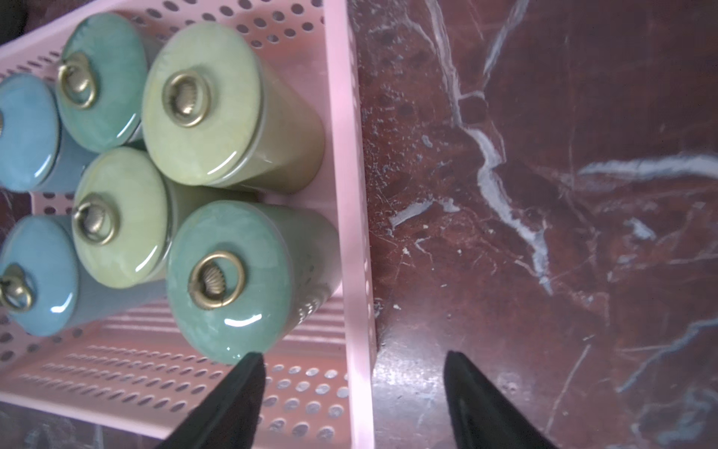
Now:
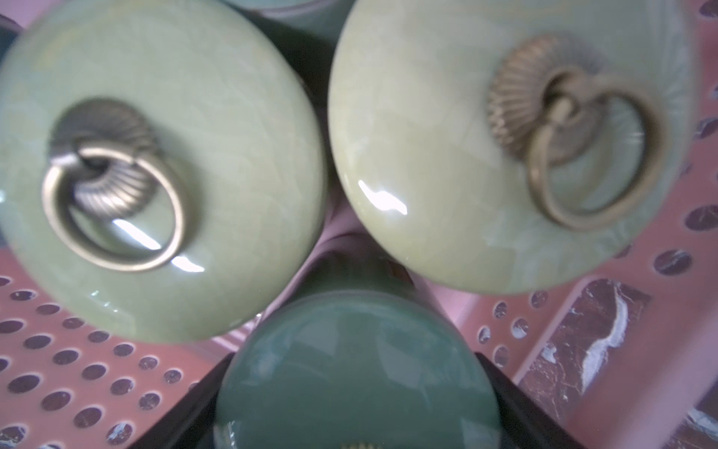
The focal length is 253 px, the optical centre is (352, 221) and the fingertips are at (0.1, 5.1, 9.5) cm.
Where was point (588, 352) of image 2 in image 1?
[479, 184]
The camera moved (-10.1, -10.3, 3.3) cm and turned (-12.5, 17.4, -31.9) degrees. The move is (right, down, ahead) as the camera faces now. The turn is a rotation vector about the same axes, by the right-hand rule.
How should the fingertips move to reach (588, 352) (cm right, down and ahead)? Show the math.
Same point in image 1: (479, 184)
Lens distortion: small
Corrected for the turn = (479, 184) rotated by (12.5, -17.4, 31.9) degrees = (413, 183)
Shift in x = 413 - 588 = -175 px
Pixels from centre = 413 - 352 = 61 px
Depth = (focal length · move right - pixels from centre · move ahead) / shift = (253 · (-10.1) - 61 · 3.3) / (-175) = (-2555.3 - 201.3) / (-175) = -2756.6 / (-175) = 15.8 cm
Right of the camera ≈ 14.8 cm
Down from the camera ≈ 7.7 cm
From the fingertips = (right, down, depth) - fingertips = (14.8, 7.7, 15.8) - (0.1, 5.1, 9.5) = (14.7, 2.6, 6.3) cm
Between the fingers? no
